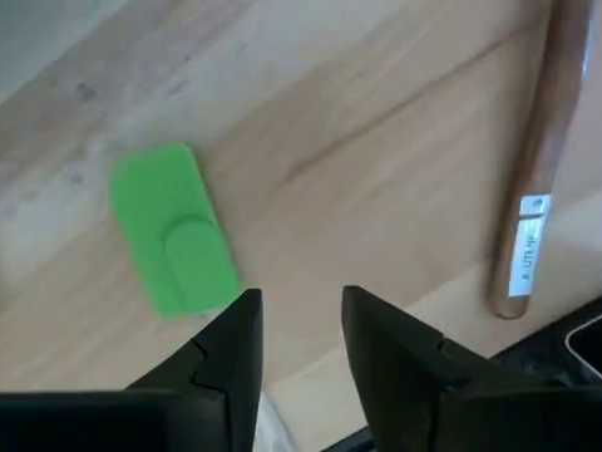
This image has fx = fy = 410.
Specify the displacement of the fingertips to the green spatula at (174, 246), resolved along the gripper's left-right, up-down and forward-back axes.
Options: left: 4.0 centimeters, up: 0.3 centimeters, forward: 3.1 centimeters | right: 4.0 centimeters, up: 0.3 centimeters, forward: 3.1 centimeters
left: 4.0 centimeters, up: 0.3 centimeters, forward: 3.1 centimeters

